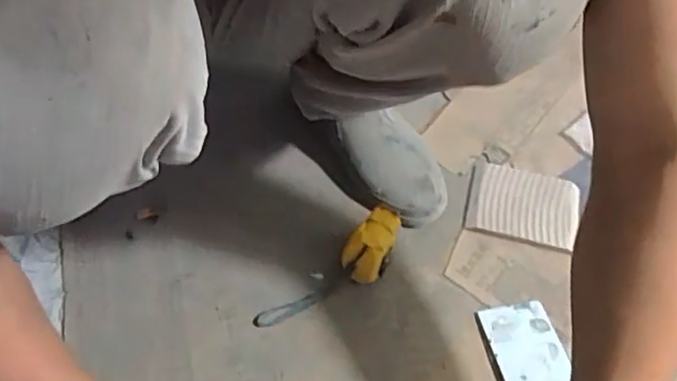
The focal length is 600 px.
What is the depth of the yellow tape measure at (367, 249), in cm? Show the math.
Opposite edges: (388, 209), (351, 279)
True size ≈ 8.4 cm
Apparent size = √((388 − 351)² + (279 − 209)²) = 79 px
Depth = focal length × true size / apparent size = 600 × 8.4 / 79 = 63.8 cm
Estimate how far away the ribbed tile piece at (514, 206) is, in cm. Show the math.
Opposite edges: (468, 193), (579, 219)
True size ≈ 13.3 cm
Apparent size = √((579 − 468)² + (219 − 193)²) = 114 px
Depth = focal length × true size / apparent size = 600 × 13.3 / 114 = 70.0 cm
